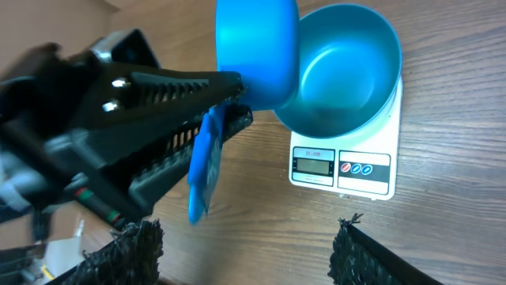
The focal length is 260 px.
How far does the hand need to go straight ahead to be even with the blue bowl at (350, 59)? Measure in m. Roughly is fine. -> About 0.30 metres.
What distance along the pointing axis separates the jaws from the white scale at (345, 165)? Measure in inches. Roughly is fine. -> About 10 inches.
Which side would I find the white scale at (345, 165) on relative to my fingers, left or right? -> Right.
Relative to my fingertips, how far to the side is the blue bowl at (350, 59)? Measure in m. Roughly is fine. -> Right 0.14 metres.
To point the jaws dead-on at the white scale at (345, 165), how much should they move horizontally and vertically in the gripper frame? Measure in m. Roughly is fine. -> Right 0.13 metres; down 0.11 metres.
